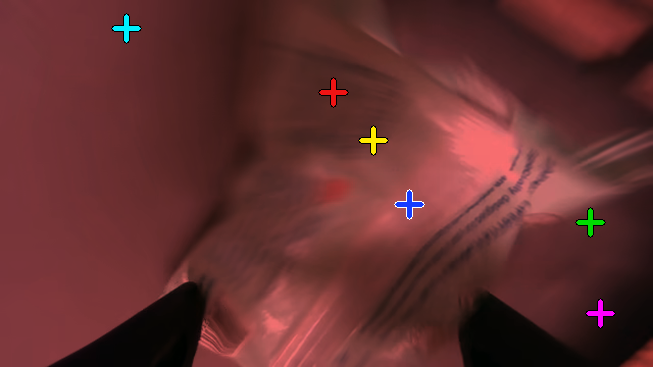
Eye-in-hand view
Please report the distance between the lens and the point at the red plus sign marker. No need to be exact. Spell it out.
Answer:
twelve centimetres
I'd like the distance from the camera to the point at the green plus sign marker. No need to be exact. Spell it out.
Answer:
thirteen centimetres
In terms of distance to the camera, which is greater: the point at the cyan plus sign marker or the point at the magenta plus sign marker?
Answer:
the point at the magenta plus sign marker
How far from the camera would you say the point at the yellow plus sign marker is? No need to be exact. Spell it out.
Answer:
twelve centimetres
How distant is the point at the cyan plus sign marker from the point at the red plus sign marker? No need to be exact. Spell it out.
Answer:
seven centimetres
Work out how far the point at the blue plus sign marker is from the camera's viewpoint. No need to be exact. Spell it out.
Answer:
twelve centimetres
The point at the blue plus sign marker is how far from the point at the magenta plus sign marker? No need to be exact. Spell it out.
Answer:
ten centimetres
